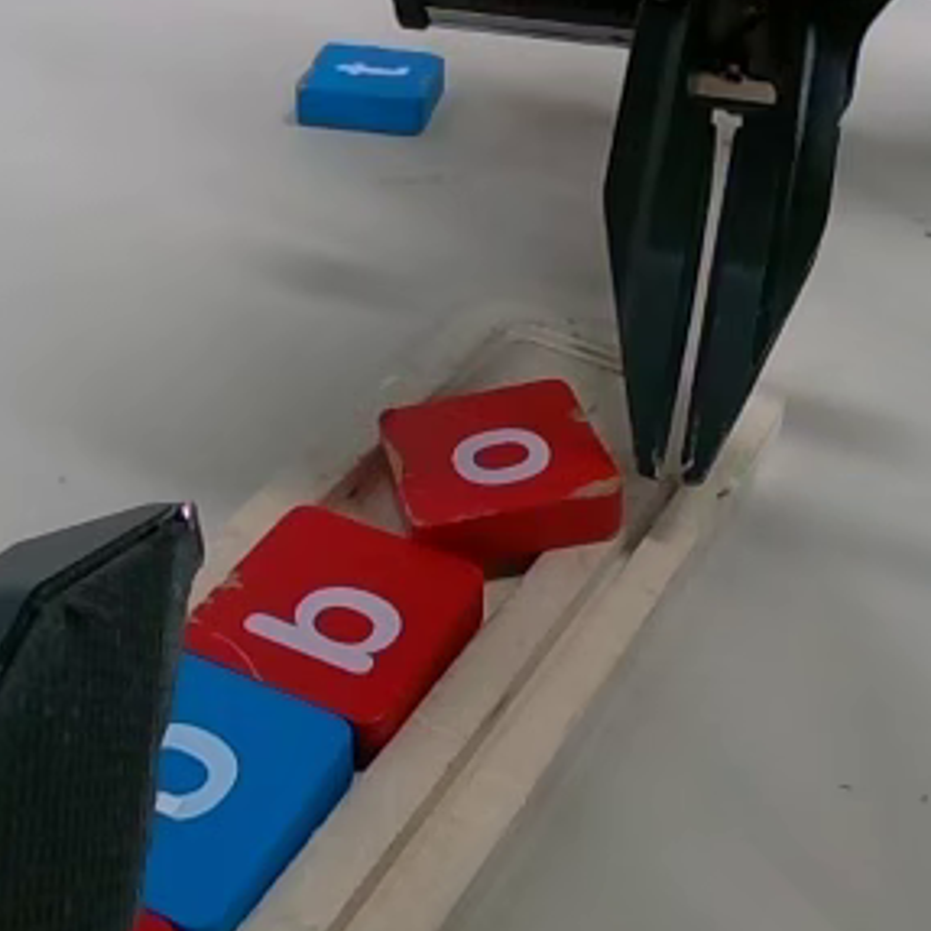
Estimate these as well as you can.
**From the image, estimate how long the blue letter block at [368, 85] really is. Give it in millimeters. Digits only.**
32

